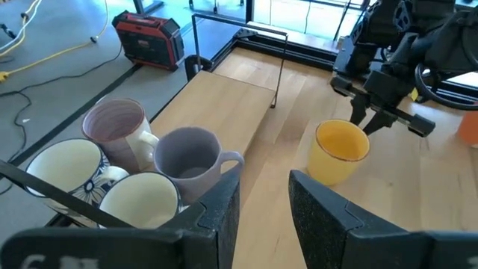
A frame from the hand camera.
[request] An arrow drawn on the photo from the lavender mug at (190, 155) to the handle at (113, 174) points which way horizontally, left or right?
[reply] Left.
[request] Would the blue mug at (70, 165) need a longer hook than the yellower mug at (340, 143) to pull it in to the camera?
[reply] No.
[request] If this photo were mirrored left-to-right, would the handle appear on the left or right of the yellower mug at (340, 143)?
[reply] Right.
[request] To widen the gap between the blue mug at (70, 165) and the lavender mug at (190, 155) by nudging only the lavender mug at (190, 155), which side of the lavender mug at (190, 155) do you touch, left or right, in the camera's view?
[reply] Left.
[request] Were both items moved onto the same ray from the camera without changing their distances, which would be the occluder, the handle or the yellower mug at (340, 143)?
[reply] The handle.
[request] Moving the center of a region of interest from the yellower mug at (340, 143) over to the blue mug at (70, 165), is the horizontal move to the left or right?
[reply] Left.
